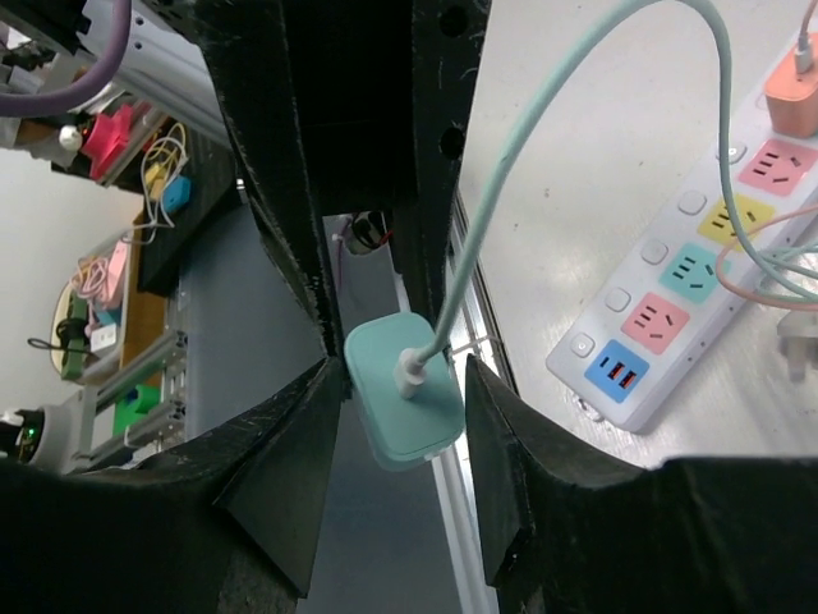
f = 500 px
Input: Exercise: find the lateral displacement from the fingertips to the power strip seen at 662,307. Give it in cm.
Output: Right 17.2cm.
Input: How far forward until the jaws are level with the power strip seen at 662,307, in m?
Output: 0.139m.
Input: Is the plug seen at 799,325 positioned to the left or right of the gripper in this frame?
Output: Right.
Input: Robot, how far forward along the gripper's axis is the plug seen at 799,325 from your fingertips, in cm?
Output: 10.0cm.
